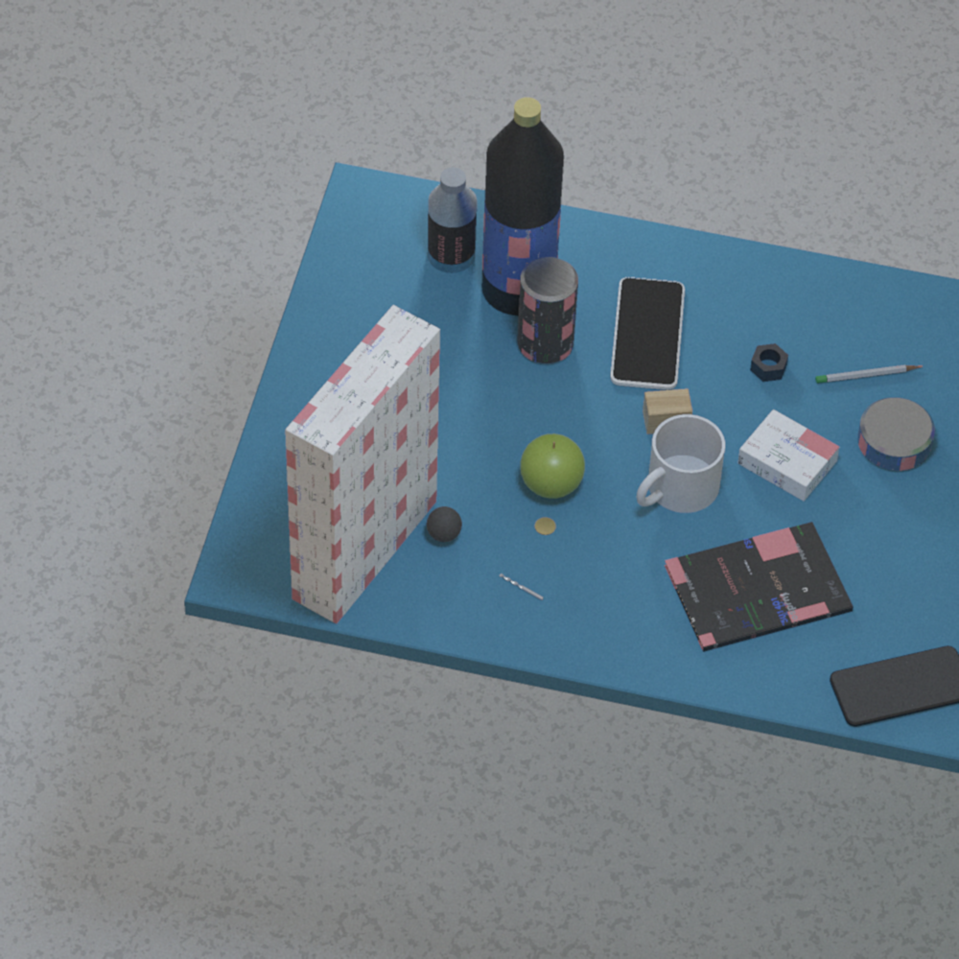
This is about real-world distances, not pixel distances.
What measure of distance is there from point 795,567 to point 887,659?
152mm

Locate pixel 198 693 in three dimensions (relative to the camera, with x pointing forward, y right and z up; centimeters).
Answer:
(449.2, -38.0, -29.0)

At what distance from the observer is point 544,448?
369.8cm

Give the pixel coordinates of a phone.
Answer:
(898, 686)

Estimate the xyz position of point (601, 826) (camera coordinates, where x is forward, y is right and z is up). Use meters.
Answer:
(4.383, 0.162, -0.458)

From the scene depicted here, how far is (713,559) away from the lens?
3.682 meters

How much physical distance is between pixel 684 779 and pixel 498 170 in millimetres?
1064

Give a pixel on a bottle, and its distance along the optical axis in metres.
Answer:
[520,203], 3.736 metres

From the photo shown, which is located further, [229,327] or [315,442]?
[229,327]

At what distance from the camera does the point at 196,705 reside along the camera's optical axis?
4.481m

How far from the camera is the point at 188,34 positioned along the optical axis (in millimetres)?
5223

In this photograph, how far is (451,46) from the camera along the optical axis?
5220 millimetres

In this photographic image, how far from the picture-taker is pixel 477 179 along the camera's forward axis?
5.055 m

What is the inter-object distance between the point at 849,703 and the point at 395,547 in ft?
1.739

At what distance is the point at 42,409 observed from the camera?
4.775m

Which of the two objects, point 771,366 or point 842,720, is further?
point 771,366

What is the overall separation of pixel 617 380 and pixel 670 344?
0.083 metres

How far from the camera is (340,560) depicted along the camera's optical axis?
354.8 centimetres

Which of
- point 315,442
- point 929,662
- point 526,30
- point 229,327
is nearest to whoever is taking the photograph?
point 315,442
